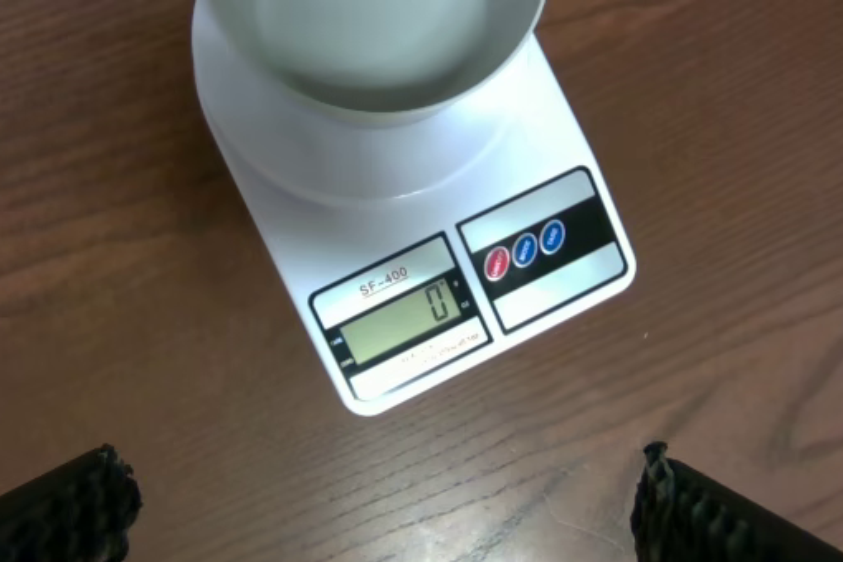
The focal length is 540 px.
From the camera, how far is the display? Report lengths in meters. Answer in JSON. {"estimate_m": 0.24}
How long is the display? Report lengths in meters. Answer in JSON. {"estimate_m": 0.05}
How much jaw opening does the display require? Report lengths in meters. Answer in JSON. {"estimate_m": 0.02}
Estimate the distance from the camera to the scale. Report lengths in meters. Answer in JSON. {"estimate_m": 0.24}
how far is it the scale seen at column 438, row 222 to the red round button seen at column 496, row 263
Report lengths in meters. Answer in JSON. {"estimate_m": 0.03}
